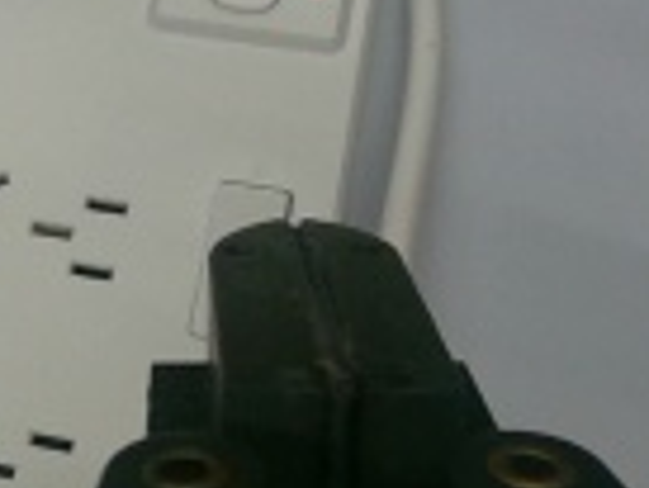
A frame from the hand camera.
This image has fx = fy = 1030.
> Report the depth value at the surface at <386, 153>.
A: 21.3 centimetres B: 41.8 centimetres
A
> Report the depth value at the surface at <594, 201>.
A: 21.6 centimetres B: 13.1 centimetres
A
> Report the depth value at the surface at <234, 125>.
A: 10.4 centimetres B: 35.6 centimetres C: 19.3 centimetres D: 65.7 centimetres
C
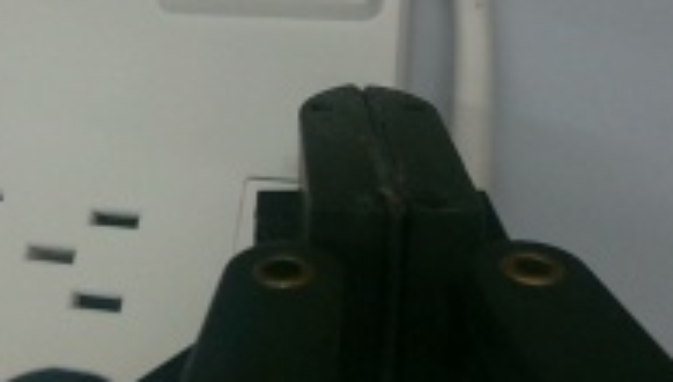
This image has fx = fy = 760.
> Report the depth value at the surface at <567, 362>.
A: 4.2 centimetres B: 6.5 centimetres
B
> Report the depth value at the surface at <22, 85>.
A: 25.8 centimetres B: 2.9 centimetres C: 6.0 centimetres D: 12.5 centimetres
D
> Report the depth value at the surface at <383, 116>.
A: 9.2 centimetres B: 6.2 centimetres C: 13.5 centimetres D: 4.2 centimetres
A
